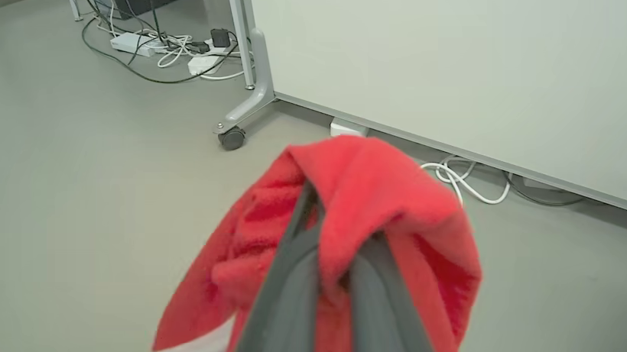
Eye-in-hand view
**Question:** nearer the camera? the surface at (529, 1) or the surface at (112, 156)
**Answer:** The surface at (529, 1).

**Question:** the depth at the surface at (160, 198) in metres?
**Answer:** Roughly 0.828 m.

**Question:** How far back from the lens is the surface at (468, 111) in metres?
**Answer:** Roughly 0.702 m.

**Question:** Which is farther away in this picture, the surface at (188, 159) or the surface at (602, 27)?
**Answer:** The surface at (188, 159).

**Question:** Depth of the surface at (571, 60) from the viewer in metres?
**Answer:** Roughly 0.544 m.

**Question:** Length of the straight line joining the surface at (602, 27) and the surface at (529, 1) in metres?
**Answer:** Roughly 0.109 m.

